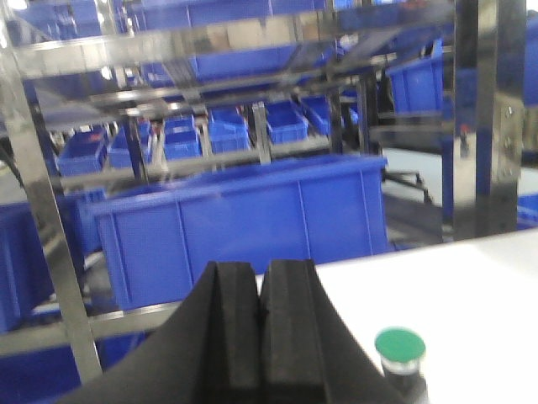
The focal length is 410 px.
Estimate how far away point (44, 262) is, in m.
0.739
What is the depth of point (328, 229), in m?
0.657
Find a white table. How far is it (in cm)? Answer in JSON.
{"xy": [471, 295], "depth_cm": 48.1}
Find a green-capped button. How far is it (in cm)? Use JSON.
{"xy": [401, 347], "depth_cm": 29.5}
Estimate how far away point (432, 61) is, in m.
1.083
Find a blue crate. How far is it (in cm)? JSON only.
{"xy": [245, 228], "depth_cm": 64.3}
